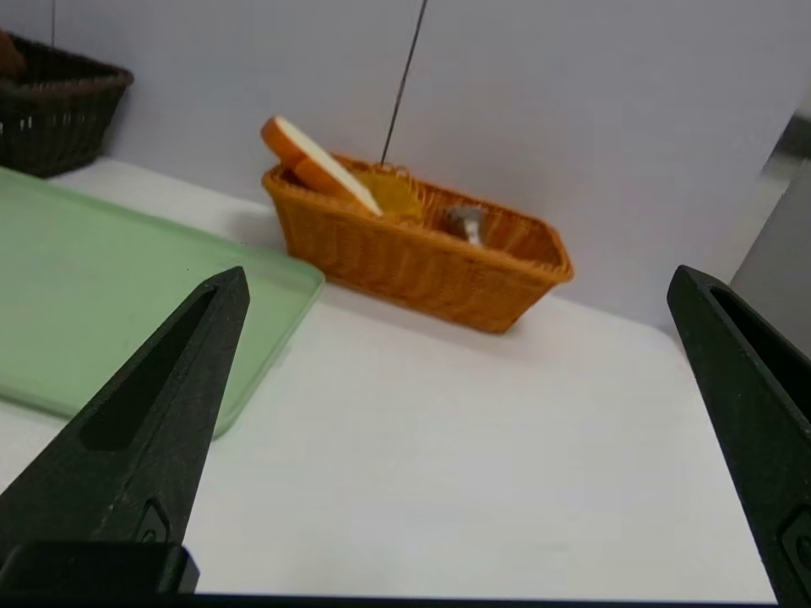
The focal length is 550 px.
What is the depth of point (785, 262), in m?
0.763
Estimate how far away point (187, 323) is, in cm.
9.7
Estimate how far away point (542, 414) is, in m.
0.432
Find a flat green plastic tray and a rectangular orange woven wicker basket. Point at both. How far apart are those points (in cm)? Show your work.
Flat green plastic tray: pixel (17, 270), depth ~ 39.6 cm
Rectangular orange woven wicker basket: pixel (413, 254), depth ~ 48.3 cm
Offset in the image plane ~ 29.0 cm
Depth offset = 48.3 - 39.6 = 8.7 cm
Straight-line distance = sqrt(offset in the image plane**2 + depth offset**2) = sqrt(29.0**2 + 8.7**2) = 30.3 cm
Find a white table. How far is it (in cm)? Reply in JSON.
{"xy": [455, 473], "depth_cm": 34.2}
